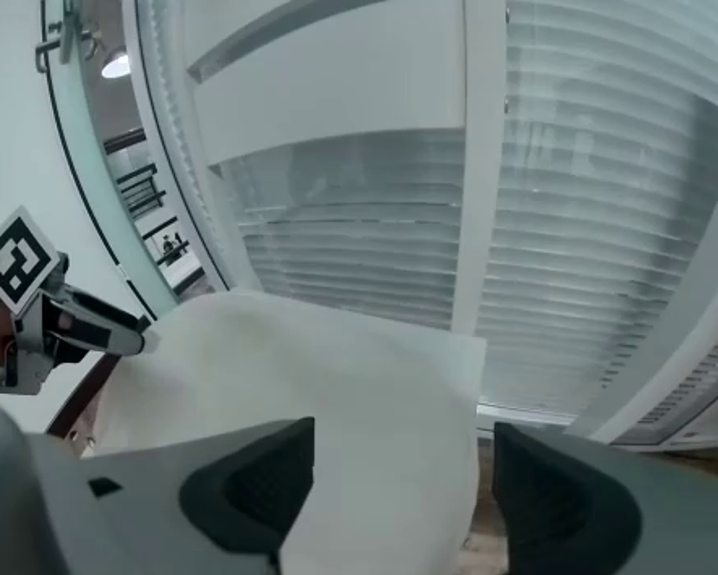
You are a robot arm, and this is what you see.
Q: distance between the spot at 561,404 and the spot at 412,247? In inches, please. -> Around 16.7 in.
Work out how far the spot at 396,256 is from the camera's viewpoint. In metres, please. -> The spot at 396,256 sits about 0.328 m away.
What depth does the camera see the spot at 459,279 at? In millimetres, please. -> That's 205 mm.
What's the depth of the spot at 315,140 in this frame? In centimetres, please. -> The spot at 315,140 sits about 21.0 cm away.
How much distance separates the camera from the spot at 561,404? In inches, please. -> It's 13.6 in away.
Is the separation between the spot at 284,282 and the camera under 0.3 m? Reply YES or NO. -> NO
